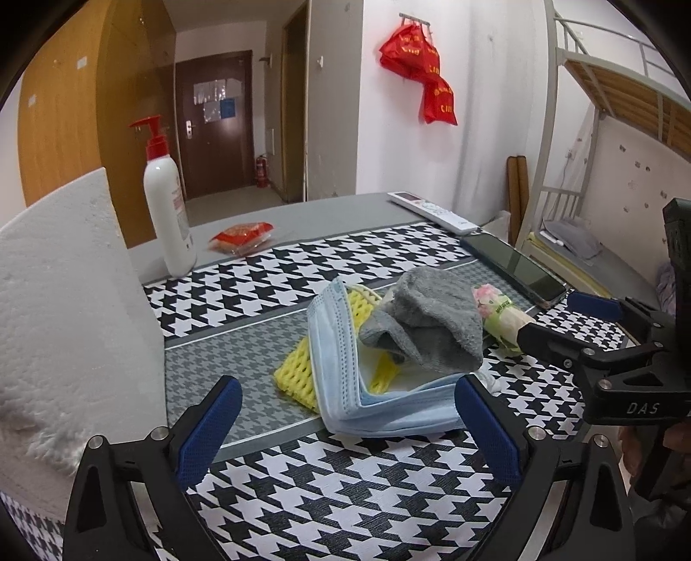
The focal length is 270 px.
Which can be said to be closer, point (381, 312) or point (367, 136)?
point (381, 312)

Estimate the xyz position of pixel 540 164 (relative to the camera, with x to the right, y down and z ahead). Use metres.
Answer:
(0.911, -0.643, 0.888)

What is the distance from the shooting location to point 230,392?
0.097m

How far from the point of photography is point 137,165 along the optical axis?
1178 mm

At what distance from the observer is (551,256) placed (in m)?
1.041

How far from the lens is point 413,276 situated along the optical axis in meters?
0.172

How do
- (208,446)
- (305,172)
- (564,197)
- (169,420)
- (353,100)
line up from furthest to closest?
1. (305,172)
2. (564,197)
3. (353,100)
4. (169,420)
5. (208,446)

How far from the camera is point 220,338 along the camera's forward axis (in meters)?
0.209

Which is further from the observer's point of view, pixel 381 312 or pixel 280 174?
pixel 280 174

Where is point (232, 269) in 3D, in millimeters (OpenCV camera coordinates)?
(-135, -35, 290)

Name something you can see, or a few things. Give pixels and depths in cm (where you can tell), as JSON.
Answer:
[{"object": "yellow foam mesh sleeve", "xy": [298, 371]}, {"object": "big white paper-towel block", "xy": [65, 324]}, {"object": "fuzzy grey sock", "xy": [432, 324]}, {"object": "folded light-blue face mask", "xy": [346, 367], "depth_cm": 13.3}]

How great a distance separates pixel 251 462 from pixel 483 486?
0.467ft

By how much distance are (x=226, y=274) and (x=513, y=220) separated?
224.5 centimetres

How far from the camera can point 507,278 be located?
286 mm

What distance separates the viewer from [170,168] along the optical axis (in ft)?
0.717

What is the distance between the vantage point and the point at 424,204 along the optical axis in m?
0.435

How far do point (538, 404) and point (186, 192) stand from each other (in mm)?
3967

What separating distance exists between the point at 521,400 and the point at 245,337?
0.231 m
